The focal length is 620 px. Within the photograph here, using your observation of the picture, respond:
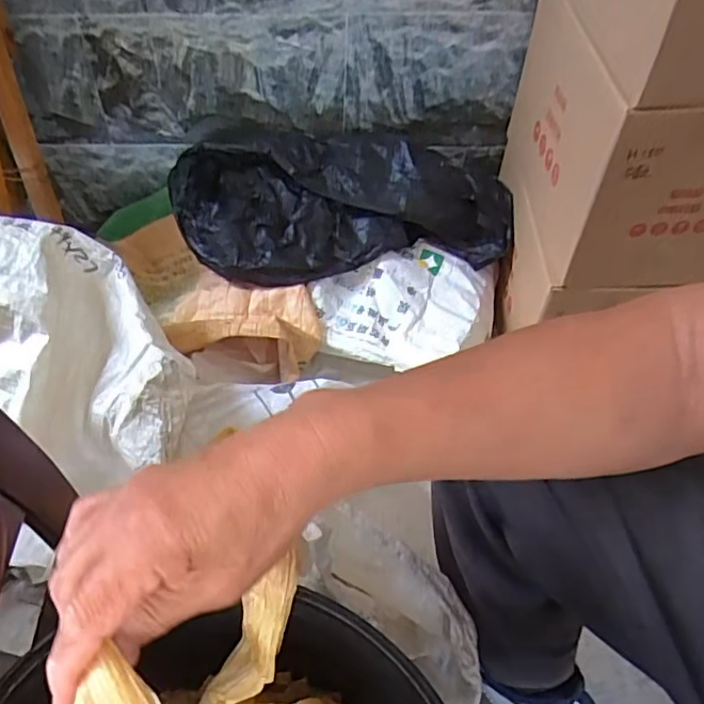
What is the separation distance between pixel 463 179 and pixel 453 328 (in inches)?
10.04

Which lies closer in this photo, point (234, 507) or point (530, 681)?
point (234, 507)

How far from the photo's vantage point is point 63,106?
102.7 centimetres

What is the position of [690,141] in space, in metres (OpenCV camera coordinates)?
(0.359, -0.218, 0.733)

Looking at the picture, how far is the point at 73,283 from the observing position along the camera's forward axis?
0.822 meters

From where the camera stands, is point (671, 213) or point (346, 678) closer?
point (346, 678)

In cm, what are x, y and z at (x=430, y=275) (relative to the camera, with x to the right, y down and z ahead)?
(12.6, -11.9, 107.5)

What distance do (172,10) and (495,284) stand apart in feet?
2.148

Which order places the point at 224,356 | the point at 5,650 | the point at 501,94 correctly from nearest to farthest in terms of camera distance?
the point at 5,650 < the point at 224,356 < the point at 501,94

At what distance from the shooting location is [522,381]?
32.1cm

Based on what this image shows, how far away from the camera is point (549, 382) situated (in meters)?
0.324

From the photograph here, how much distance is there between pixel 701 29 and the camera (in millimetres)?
657

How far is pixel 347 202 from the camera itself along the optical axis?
3.425 feet

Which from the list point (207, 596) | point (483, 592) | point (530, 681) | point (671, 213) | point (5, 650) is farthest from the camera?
point (671, 213)

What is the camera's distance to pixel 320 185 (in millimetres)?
1039

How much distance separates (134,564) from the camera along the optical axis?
23.1cm

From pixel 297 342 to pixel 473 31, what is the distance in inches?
23.14

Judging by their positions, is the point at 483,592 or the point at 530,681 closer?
the point at 483,592

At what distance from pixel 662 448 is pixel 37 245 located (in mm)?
729

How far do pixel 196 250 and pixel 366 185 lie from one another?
291 mm

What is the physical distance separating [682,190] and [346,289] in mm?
478

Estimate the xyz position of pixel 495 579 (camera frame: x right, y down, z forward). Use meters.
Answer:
(0.106, 0.172, 0.450)

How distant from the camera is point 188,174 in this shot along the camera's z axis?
38.81 inches
